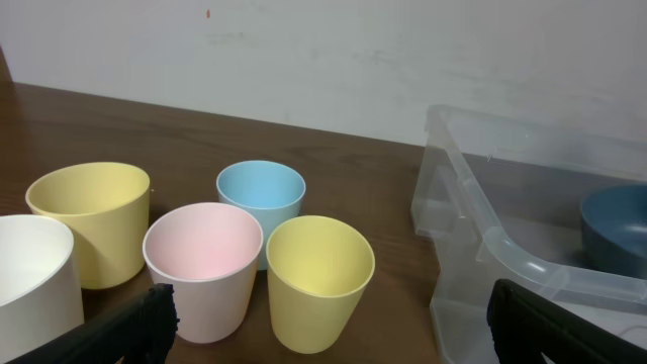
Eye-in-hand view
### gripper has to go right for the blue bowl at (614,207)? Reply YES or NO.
YES

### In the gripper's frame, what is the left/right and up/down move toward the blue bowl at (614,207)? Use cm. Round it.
32 centimeters right, 11 centimeters down

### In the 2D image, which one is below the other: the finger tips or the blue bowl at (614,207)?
the finger tips

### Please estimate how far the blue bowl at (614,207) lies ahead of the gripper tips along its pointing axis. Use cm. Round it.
24 centimeters

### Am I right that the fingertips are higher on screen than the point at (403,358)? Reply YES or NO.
YES

